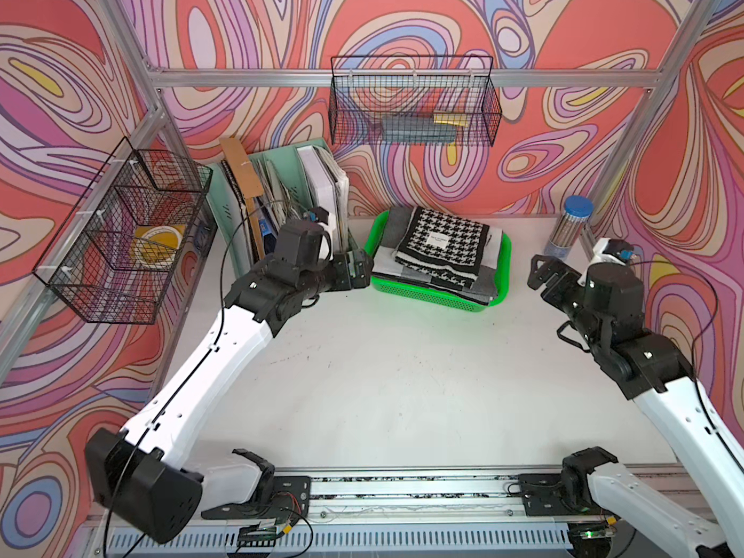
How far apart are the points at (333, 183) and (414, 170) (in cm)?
31.0
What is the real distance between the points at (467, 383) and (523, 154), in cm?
64.4
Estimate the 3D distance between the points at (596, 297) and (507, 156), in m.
0.666
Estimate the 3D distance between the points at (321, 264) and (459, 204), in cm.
70.1
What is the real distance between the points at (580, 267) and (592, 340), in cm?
64.9
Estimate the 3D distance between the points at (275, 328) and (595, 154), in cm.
100.9
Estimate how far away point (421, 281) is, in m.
0.937
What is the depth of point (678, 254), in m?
0.881
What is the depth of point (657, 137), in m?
0.963
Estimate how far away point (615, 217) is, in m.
1.127
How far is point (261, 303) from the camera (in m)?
0.504
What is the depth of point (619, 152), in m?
1.061
